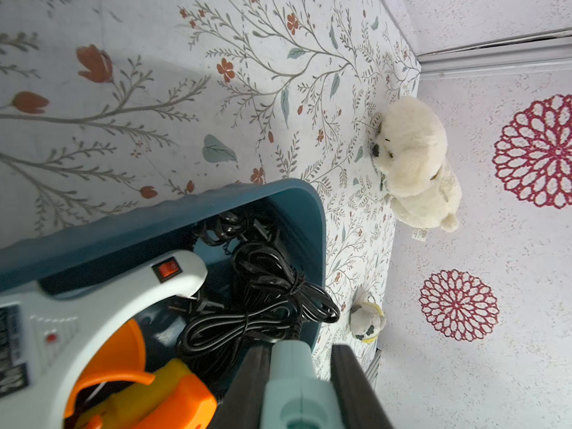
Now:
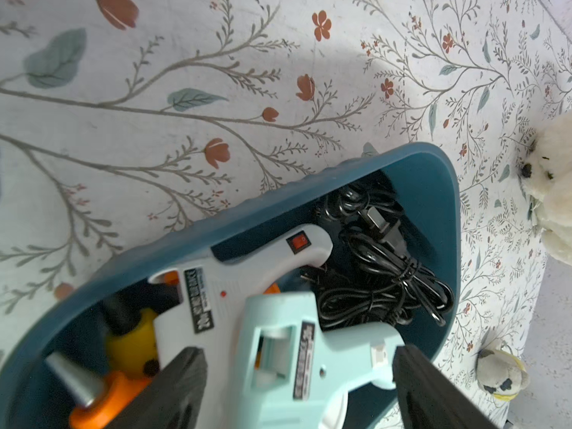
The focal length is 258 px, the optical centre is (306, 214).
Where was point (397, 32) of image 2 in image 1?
[230, 3]
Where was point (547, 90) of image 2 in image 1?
[387, 78]
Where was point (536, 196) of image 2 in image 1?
[383, 172]
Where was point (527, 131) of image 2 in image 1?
[375, 115]
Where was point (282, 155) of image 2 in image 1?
[70, 161]
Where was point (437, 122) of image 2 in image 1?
[291, 109]
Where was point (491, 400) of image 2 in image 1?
[363, 341]
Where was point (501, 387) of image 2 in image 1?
[367, 333]
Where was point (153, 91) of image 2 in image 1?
out of view
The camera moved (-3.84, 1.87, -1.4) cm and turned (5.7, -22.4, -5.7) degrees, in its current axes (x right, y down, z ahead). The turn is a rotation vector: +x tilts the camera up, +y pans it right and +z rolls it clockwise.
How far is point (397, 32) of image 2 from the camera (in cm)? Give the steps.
Match in image 1: (230, 3)
Lens distortion: small, but non-square pixels can throw off triangulation
Depth: about 20.2 cm
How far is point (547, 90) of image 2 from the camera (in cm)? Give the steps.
Match in image 1: (387, 78)
Lens distortion: small, but non-square pixels can throw off triangulation
Depth: about 35.3 cm
